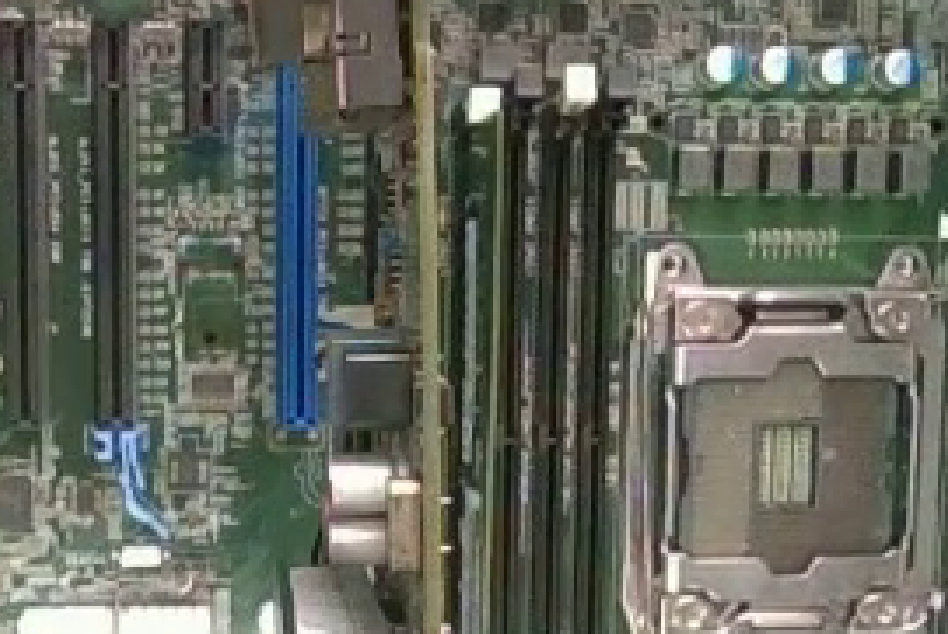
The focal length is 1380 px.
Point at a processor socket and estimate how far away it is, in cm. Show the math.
Location: (785, 411)
Edges: (624, 461), (939, 466)
Size in the image = sqrt((939 - 624)^2 + (466 - 461)^2) = 315 px
Actual size: about 7.6 cm
Distance = focal length * actual size / size in the image = 1380 * 7.6 / 315 = 33.3 cm
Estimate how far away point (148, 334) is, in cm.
31.5
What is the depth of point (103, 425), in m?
0.313
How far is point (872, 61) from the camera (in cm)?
31.6
